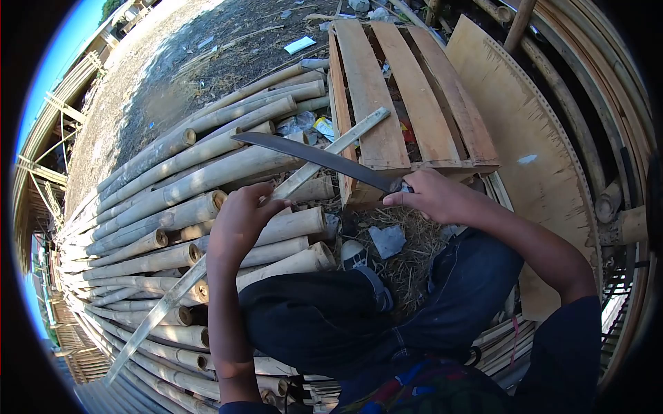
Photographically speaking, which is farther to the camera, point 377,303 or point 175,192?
point 175,192

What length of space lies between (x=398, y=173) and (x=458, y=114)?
244mm

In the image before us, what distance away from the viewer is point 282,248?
22.83 inches

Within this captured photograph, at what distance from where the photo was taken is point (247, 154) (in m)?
0.542

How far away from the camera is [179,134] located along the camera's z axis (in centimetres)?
75.9

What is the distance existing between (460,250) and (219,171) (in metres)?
0.641

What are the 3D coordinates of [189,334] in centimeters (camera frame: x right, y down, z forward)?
(-45.7, 40.2, 43.1)

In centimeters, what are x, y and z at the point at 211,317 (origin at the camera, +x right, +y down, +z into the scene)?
(-18.3, 16.3, 23.1)

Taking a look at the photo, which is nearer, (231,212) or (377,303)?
(231,212)

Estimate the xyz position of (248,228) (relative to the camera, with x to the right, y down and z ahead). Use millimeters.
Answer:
(-110, 31, 240)

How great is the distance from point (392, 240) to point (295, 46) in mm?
1249

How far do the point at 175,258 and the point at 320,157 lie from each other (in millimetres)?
582

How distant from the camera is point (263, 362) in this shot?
417mm

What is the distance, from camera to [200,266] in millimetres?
253

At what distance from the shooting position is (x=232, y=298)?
23.0cm

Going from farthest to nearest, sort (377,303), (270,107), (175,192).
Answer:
(270,107) > (175,192) > (377,303)

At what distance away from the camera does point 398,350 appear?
387 mm

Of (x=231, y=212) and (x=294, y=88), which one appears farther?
(x=294, y=88)

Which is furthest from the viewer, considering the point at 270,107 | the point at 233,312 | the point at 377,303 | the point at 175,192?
the point at 270,107

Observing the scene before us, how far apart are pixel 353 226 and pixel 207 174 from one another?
53.3 centimetres

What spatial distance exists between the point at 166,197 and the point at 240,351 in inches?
25.60

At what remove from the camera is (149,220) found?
563mm

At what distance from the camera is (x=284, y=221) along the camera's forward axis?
568 millimetres
